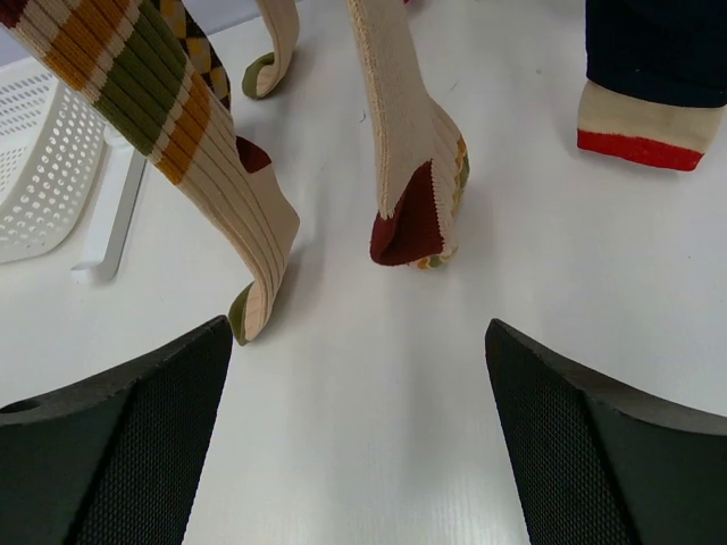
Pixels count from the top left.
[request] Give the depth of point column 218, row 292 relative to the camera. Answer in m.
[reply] 0.384 m
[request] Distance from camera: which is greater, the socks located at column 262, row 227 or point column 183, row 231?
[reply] point column 183, row 231
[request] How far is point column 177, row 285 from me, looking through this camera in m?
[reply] 0.403 m
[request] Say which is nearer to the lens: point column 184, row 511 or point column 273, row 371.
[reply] point column 184, row 511
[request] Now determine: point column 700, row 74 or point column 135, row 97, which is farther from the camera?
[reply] point column 700, row 74
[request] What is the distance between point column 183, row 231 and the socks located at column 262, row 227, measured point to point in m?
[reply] 0.178 m
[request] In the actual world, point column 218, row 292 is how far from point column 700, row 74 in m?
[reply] 0.358 m
